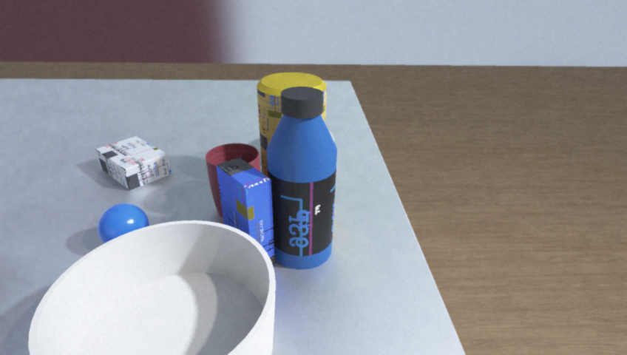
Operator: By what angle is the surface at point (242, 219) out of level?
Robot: 90°
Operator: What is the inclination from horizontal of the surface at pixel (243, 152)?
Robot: 90°
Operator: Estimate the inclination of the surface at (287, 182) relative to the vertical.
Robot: 1°
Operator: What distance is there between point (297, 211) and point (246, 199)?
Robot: 4.0 centimetres
